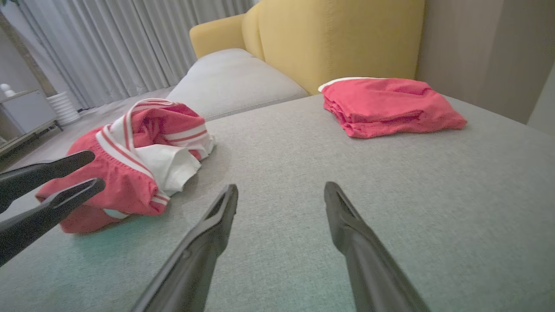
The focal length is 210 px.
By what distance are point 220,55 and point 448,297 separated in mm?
2251

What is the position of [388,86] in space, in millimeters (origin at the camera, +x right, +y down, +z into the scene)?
(179, -142, 344)

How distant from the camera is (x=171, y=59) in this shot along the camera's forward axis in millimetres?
3234

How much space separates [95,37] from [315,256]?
4241 millimetres

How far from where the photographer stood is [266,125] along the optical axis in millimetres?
375

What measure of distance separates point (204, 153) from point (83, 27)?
408.9cm

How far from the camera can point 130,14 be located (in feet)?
9.318

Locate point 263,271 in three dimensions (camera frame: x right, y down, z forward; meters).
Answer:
(-0.012, 0.081, 0.175)

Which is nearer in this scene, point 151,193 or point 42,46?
point 151,193

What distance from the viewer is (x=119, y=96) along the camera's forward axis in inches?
130.36

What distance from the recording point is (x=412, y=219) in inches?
7.38

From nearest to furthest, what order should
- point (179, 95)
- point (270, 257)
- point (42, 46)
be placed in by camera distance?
point (270, 257)
point (179, 95)
point (42, 46)

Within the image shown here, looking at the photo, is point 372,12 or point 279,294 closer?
point 279,294

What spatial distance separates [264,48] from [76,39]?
3208 mm

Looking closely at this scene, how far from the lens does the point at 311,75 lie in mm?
687

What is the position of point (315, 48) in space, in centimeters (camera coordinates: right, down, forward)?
(10.9, -36.7, 62.0)

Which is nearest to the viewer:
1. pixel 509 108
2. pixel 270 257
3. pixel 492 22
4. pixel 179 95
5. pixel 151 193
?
pixel 270 257

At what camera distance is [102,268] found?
0.652 feet

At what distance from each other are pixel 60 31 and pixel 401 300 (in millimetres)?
4497

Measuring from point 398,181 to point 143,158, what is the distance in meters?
0.276

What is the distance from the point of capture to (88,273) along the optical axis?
19.7 cm

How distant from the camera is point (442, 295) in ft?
0.464

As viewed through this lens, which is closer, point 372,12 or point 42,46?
point 372,12
